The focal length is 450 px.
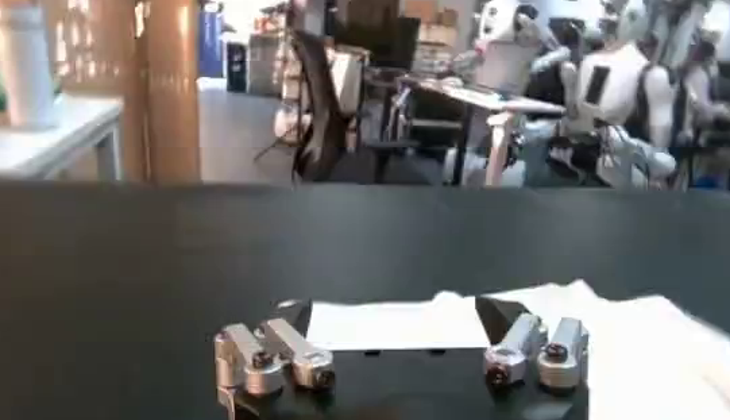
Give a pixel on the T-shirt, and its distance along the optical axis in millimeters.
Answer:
(648, 359), 317 millimeters

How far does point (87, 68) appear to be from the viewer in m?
1.901

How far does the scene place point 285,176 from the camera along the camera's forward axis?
3.196 m

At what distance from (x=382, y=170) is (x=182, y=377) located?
4.460 feet

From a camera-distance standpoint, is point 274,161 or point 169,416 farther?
point 274,161

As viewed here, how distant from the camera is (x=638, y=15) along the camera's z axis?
183.0cm

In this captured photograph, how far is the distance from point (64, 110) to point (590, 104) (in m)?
1.953

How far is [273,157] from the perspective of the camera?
3581 mm

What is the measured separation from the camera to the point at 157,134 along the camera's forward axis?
225.0cm

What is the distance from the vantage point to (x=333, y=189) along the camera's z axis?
608 mm

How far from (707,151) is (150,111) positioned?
3.903 metres

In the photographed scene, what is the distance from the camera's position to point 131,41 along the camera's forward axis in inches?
82.74

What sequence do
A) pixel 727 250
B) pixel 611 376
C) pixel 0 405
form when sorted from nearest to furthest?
pixel 0 405 < pixel 611 376 < pixel 727 250

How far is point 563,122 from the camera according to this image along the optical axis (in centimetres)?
214.8

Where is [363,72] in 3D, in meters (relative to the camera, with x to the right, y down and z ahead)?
(-0.006, -0.731, 2.350)

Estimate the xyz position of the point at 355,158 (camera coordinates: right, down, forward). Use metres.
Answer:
(-0.034, -0.186, 1.613)

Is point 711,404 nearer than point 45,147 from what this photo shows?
Yes

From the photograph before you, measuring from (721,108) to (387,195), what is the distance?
149.59 inches
